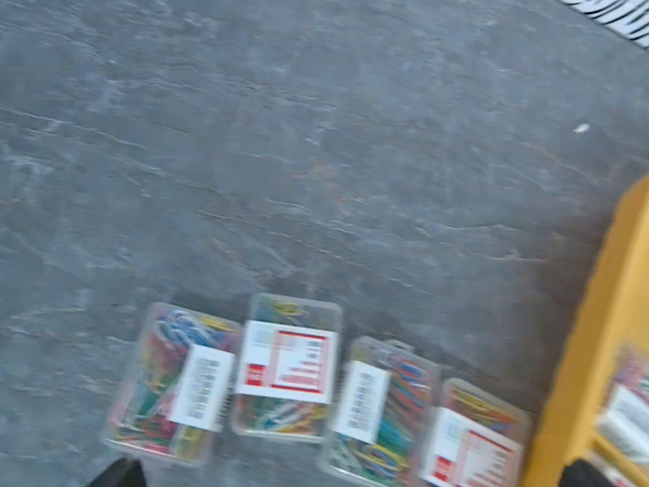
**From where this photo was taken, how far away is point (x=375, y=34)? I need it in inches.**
In camera coordinates, point (x=375, y=34) has a depth of 14.7 inches.

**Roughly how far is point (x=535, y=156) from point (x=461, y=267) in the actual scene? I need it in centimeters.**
The distance from point (x=535, y=156) to point (x=461, y=267) is 11.9 centimeters.

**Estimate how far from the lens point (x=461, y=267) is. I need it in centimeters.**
The camera sees point (x=461, y=267) at a depth of 31.0 centimeters.

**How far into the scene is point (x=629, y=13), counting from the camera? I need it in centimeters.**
Looking through the camera, point (x=629, y=13) is about 43.6 centimeters away.

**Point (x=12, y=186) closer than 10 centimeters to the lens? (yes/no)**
no

